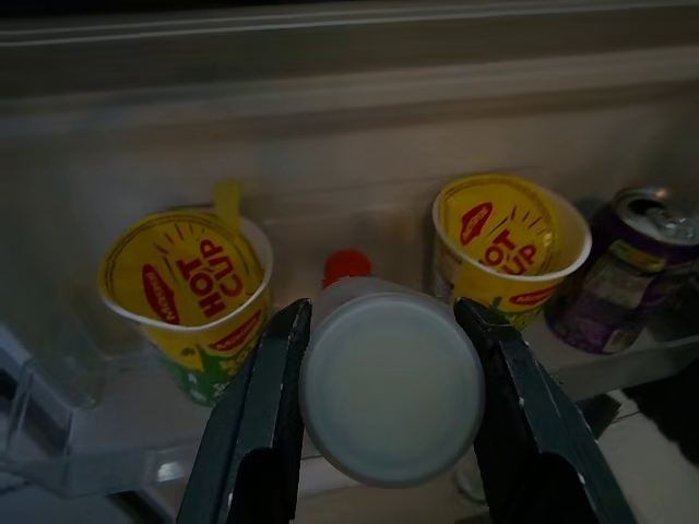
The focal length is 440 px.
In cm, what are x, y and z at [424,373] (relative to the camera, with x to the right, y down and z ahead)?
(1.4, 2.2, 8.6)

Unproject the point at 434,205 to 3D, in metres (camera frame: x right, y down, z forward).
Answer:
(0.050, -0.034, 0.262)

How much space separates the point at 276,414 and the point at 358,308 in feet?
0.090

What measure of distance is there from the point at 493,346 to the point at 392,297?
0.022 m

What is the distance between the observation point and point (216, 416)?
0.071 metres

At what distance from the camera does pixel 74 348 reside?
27.3 centimetres

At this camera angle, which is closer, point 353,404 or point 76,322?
point 353,404

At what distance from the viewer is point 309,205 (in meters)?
0.264

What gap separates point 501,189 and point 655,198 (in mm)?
102

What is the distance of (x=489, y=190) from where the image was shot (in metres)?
0.272

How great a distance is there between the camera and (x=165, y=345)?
0.764 feet

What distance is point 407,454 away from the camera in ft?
0.269

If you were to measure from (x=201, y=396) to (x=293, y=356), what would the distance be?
0.699ft

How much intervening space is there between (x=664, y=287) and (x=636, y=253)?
0.033m

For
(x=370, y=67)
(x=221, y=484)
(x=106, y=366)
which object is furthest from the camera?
(x=106, y=366)

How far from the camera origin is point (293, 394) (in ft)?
0.267

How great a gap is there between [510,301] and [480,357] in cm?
16.8

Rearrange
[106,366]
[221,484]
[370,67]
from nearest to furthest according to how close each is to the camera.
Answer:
[221,484] < [370,67] < [106,366]

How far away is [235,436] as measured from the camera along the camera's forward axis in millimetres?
68

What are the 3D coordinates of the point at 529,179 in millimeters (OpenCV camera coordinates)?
(117, -55, 287)

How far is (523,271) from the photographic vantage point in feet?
0.909

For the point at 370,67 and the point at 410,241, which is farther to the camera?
the point at 410,241
